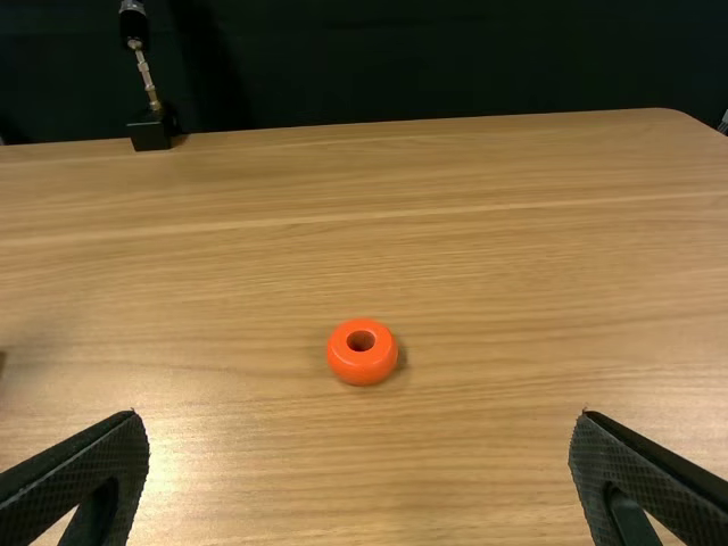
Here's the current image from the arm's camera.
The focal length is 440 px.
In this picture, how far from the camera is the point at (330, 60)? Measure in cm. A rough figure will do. It's roughly 66 cm from the lens.
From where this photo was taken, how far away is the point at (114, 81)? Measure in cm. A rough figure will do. Around 67 cm.
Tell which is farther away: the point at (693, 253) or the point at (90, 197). The point at (90, 197).
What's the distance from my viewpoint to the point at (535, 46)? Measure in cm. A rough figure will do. 64 cm from the camera.
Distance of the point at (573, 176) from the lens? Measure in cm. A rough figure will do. 46 cm, roughly.
